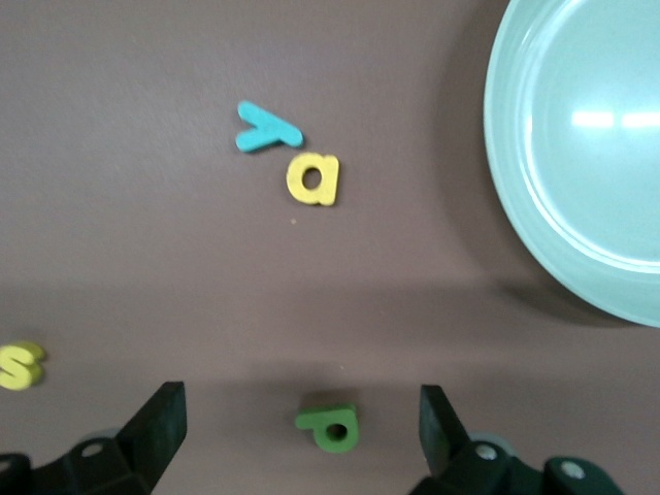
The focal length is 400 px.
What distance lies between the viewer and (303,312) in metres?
0.212

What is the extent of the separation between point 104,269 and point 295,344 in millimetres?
111

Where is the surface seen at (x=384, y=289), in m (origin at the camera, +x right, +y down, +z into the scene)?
(0.027, 0.021, 0.209)

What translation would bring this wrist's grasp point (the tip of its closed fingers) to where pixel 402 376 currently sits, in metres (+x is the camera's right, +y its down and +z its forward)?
(0.048, 0.008, 0.049)

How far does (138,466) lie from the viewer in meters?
0.114

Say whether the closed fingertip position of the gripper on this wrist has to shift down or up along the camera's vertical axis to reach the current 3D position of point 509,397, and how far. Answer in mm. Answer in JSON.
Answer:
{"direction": "down", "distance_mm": 19}

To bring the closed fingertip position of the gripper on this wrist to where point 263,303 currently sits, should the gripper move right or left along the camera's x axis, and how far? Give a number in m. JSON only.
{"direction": "left", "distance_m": 0.026}

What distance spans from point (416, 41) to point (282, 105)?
0.074 meters

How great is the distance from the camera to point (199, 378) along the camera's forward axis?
218 millimetres

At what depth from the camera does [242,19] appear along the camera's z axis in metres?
0.199

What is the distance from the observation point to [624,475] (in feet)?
0.696

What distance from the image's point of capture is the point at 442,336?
0.687 feet

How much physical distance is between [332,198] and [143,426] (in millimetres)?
126

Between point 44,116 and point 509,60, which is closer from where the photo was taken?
point 509,60

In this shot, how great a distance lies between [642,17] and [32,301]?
34.2 cm

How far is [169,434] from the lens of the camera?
0.134 meters

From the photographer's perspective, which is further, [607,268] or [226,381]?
[226,381]

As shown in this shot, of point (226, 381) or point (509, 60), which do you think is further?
point (226, 381)

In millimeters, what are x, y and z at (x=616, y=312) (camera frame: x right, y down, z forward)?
(127, 29, 177)

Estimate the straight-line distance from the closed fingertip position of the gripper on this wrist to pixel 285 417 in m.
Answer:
0.065

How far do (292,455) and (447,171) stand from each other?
17.4 cm

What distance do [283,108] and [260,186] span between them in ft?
0.134

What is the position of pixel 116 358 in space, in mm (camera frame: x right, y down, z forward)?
(-120, 60, 219)

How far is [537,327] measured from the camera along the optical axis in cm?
20.6

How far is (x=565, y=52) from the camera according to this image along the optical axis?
0.188 m
